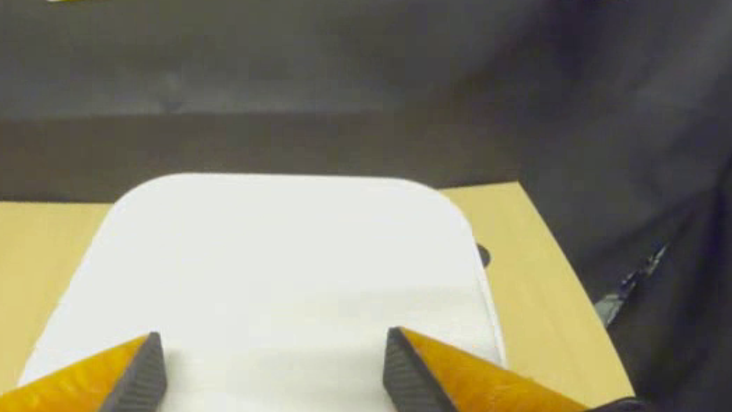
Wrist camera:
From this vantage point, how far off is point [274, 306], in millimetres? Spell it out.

one hundred eighty-eight millimetres

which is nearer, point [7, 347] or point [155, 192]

point [155, 192]

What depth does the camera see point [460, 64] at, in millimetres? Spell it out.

four hundred ninety-nine millimetres

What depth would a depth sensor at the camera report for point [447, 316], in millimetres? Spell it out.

one hundred ninety millimetres

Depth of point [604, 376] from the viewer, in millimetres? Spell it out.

four hundred fifty-three millimetres

